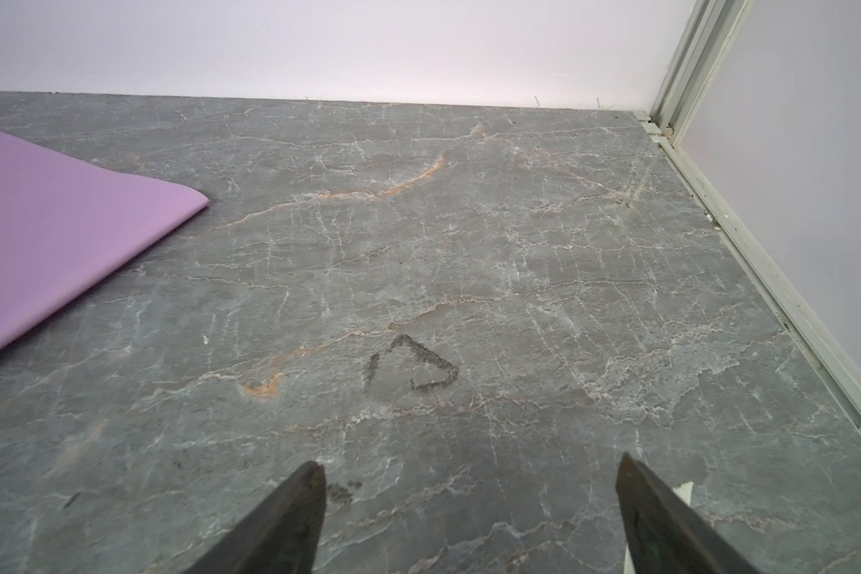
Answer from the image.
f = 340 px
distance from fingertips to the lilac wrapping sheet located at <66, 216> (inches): 12.8
